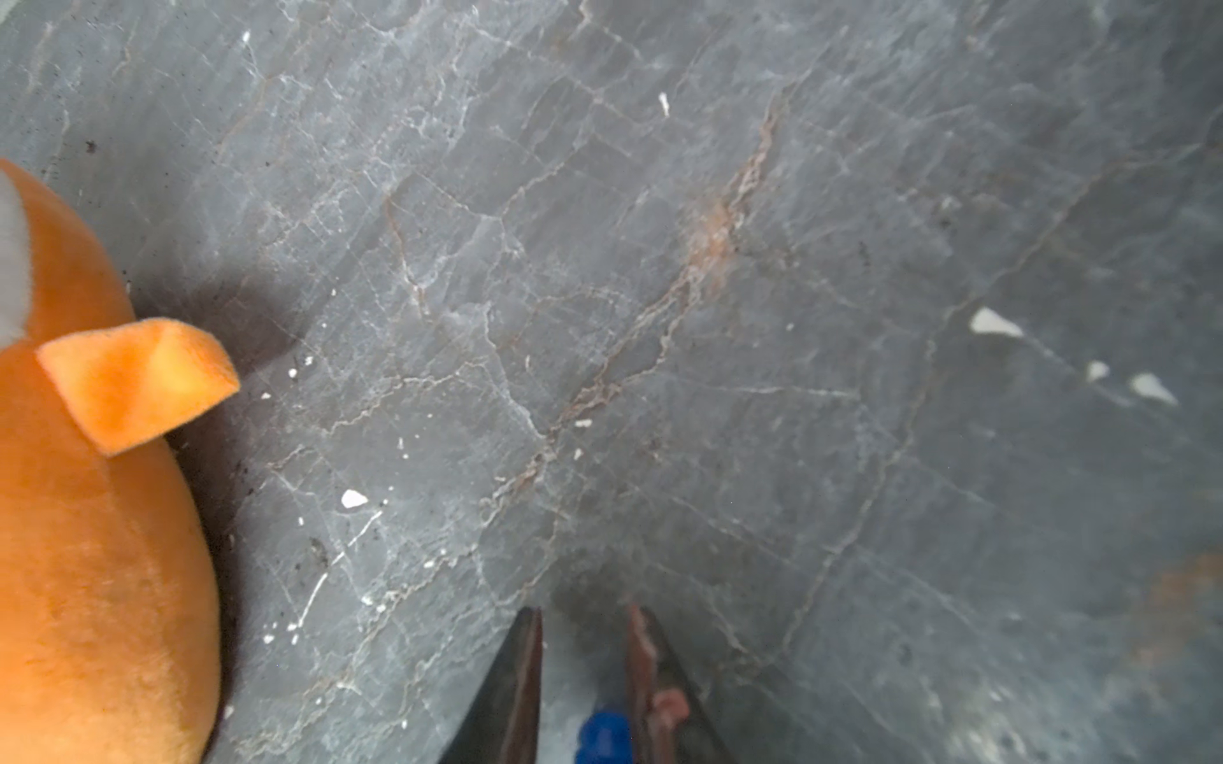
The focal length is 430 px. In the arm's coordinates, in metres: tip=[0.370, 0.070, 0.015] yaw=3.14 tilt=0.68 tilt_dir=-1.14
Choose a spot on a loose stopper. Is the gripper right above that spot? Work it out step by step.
Loose stopper: at (602, 737)
Going straight down, the gripper lands at: (599, 616)
Error right in the image ≈ 0.002 m
Error up in the image ≈ -0.022 m
Image right, in the arm's axes = (cos(yaw), sin(yaw)) = (cos(3.14), sin(3.14)) = (-1.000, 0.002)
Image up, in the arm's axes = (-sin(yaw), cos(yaw)) = (-0.002, -1.000)
Move = error right × image right + error up × image up = 0.002 × (-1.000, 0.002) + (-0.022) × (-0.002, -1.000) = (-0.002, 0.022) m
New position = tip + move = (0.370, 0.070) + (-0.002, 0.022) = (0.368, 0.092) m
Distance to move = √((-0.002)² + 0.022²) = 0.022 m
Lined up (within 0.02 m)? 0.022 ≥ 0.02, so no
